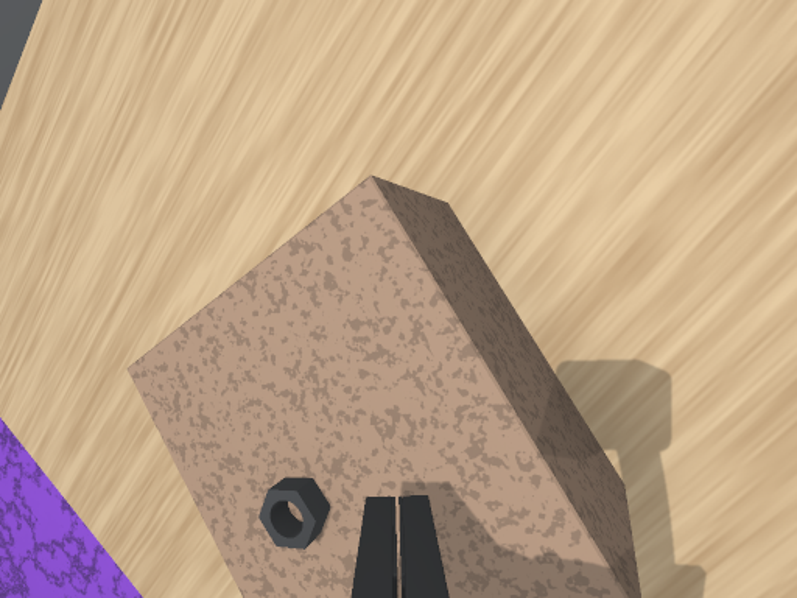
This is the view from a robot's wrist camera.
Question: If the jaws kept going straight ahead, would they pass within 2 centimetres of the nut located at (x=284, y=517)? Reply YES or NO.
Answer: NO.

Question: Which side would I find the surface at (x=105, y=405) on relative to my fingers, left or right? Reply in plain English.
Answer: Pretty sure it's left.

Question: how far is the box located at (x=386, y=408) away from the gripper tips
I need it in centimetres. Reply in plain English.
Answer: Around 3.3 centimetres, I'd say.

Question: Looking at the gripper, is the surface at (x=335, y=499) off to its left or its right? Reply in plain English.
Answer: Confirmed: left.

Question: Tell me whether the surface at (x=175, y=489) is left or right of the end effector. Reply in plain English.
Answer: Left, I think.

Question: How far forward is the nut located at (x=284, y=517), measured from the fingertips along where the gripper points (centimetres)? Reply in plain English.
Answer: 3.2 centimetres.

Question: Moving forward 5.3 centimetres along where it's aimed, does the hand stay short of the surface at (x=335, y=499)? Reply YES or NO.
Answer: NO.

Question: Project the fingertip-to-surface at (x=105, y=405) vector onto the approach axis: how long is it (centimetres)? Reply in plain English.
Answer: That'd be 19.2 centimetres.

